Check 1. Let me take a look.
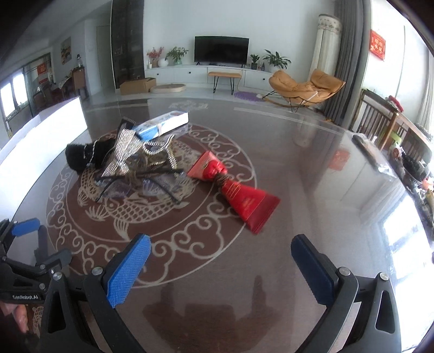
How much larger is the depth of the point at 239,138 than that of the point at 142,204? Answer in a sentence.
I'd say 11.7 cm.

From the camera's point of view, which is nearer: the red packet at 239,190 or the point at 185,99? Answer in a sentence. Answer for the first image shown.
The red packet at 239,190 sits closer.

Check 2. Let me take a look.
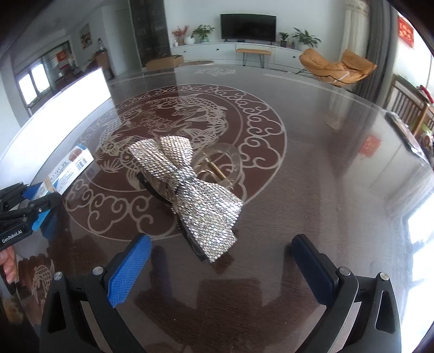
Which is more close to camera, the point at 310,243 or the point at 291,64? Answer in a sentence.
The point at 310,243 is the nearer one.

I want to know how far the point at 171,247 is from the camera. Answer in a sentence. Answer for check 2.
It's about 11.5 cm away.

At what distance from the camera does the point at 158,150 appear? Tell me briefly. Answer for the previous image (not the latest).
Depth: 21.5 cm.

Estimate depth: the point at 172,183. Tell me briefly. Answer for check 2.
Roughly 10.2 cm.

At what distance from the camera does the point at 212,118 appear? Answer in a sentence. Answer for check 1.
I'd say 35.8 cm.

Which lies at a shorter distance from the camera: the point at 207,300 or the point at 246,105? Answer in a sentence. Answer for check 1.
The point at 207,300 is closer.

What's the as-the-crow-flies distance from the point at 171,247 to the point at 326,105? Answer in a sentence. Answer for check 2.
It's about 34.2 cm.

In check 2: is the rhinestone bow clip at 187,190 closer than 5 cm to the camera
No.

